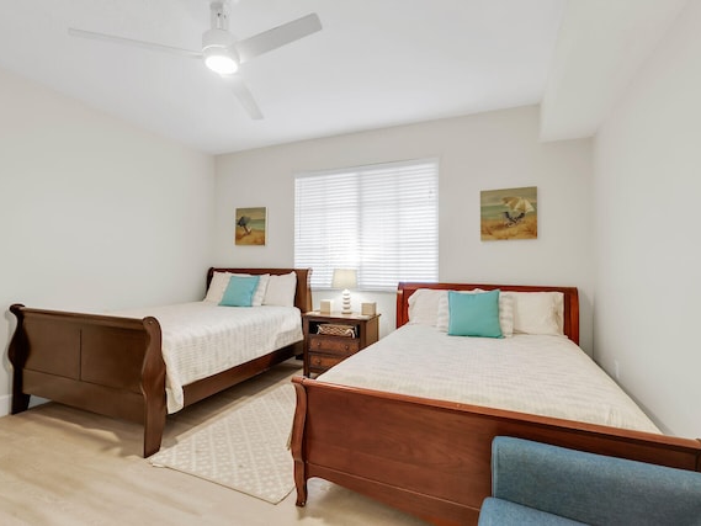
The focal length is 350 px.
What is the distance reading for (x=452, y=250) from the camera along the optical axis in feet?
11.7

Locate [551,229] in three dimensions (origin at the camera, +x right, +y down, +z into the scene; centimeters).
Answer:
(183, -30, 326)

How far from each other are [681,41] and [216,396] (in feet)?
12.6

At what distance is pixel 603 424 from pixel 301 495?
4.42 ft

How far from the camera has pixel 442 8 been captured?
2025mm

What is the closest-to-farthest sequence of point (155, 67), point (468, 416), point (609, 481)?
point (609, 481) < point (468, 416) < point (155, 67)

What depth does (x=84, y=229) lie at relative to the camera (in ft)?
10.5

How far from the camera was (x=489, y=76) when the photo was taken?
110 inches

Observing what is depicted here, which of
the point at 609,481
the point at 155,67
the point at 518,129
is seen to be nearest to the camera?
the point at 609,481

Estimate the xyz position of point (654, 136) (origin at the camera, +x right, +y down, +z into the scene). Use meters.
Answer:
(1.62, -0.68, 1.92)

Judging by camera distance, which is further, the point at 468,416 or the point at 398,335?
the point at 398,335

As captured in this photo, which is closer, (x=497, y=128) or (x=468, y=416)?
(x=468, y=416)

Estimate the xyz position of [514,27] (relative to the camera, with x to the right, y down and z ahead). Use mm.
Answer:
(1011, -1455, 2200)

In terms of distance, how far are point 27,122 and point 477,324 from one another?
3959 mm

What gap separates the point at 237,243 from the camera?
460cm

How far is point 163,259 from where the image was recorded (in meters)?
4.02

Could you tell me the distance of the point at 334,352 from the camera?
3407 mm

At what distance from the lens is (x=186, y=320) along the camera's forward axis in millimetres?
2872

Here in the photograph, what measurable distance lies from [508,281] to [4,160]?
172 inches

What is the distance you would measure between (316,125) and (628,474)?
359 cm

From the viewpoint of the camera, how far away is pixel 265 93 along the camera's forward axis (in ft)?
9.77

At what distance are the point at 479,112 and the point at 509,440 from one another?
3.13m

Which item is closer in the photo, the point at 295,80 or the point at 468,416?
the point at 468,416
